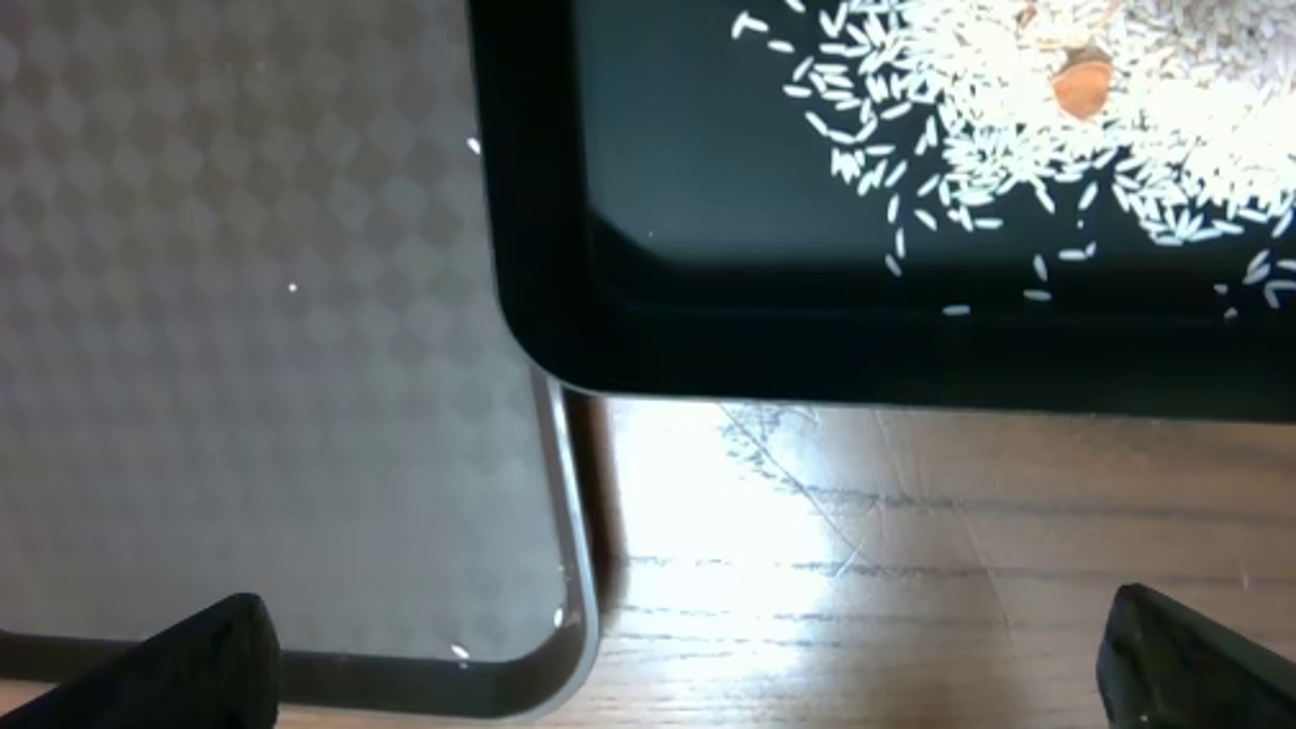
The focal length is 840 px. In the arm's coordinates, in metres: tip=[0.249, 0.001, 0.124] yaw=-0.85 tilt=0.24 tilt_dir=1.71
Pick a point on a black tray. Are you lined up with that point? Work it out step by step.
Black tray: pixel (707, 286)
Where the gripper would land: (770, 365)
Error right in the image: about -0.019 m
Error up in the image: about 0.014 m
Image right, in the arm's axes = (cos(yaw), sin(yaw)) = (cos(-0.85), sin(-0.85)) = (0.660, -0.751)
Image up, in the arm's axes = (-sin(yaw), cos(yaw)) = (0.751, 0.660)
Move = error right * image right + error up * image up = -0.019 * (0.660, -0.751) + 0.014 * (0.751, 0.660) = (-0.002, 0.024) m
New position = tip + move = (0.249, 0.001) + (-0.002, 0.024) = (0.247, 0.025) m
Length of the move = sqrt((-0.002)^2 + 0.024^2) = 0.024 m
Lined up (within 0.02 m)? 0.024 >= 0.02, so no
